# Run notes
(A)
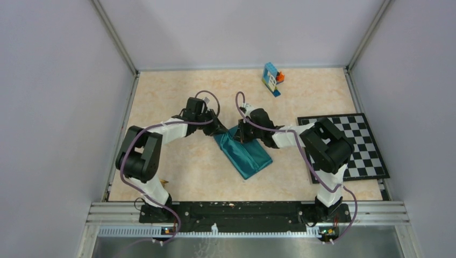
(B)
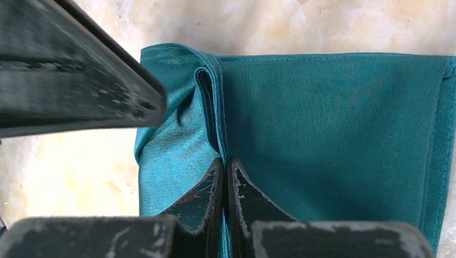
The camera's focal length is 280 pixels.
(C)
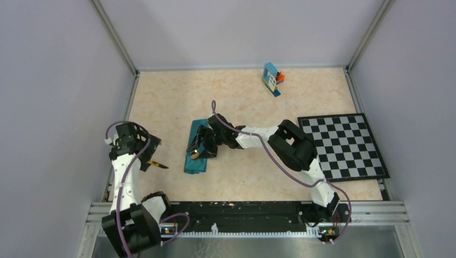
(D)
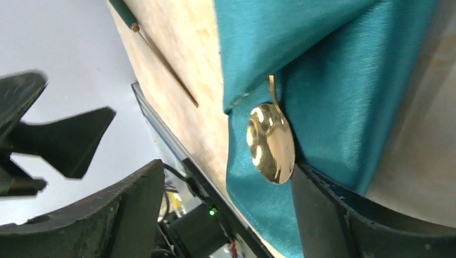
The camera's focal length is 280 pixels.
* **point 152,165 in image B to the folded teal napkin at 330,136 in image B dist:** 11.4cm
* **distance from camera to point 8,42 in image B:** 9.4cm
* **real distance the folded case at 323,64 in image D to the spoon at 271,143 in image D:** 5.0cm
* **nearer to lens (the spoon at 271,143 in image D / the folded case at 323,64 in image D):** The folded case
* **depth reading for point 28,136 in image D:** 28.1cm
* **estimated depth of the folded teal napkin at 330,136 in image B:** 12.9cm
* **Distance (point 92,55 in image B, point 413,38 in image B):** 12.7cm
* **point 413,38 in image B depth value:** 11.4cm
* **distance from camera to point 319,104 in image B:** 13.1cm
